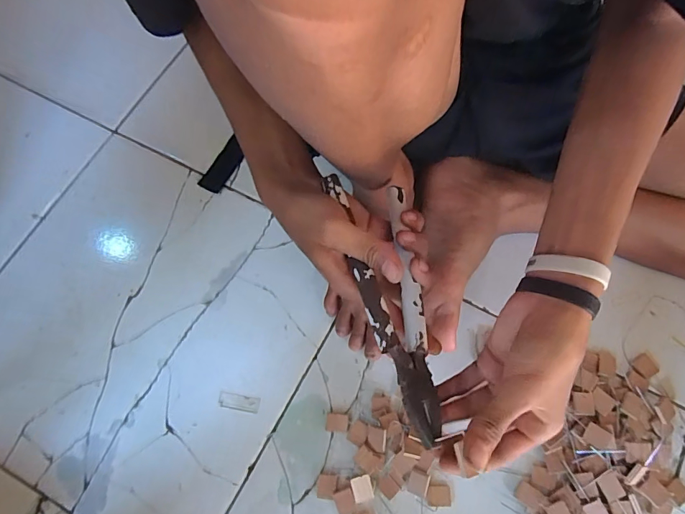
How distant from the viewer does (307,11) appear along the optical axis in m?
0.120

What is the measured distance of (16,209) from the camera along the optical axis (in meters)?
0.592

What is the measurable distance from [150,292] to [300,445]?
0.849 ft

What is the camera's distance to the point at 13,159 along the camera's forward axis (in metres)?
0.611

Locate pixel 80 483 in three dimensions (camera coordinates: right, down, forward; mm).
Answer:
(-279, 246, 469)

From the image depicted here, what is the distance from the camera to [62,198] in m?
0.596

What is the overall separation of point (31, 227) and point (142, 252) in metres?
0.156

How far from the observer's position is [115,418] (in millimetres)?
486

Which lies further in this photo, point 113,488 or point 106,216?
point 106,216

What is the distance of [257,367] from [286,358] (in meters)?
0.034

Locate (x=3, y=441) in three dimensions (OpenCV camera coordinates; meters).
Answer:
(-0.371, 0.207, 0.493)

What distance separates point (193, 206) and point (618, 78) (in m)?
0.481

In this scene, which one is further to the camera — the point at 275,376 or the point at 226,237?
the point at 226,237

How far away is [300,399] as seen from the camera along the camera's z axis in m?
0.466

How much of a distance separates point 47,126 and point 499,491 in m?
0.730

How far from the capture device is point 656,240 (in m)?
0.427

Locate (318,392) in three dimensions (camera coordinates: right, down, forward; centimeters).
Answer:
(-2.6, 15.3, 46.7)

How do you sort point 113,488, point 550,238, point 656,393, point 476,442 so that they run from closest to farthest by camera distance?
point 476,442 < point 550,238 < point 656,393 < point 113,488

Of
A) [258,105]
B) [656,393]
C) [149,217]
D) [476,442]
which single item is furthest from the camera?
[149,217]

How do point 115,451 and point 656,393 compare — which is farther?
point 115,451

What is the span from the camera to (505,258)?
1.569ft

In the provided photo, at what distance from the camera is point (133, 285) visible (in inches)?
21.25

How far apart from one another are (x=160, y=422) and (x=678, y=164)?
0.621 meters
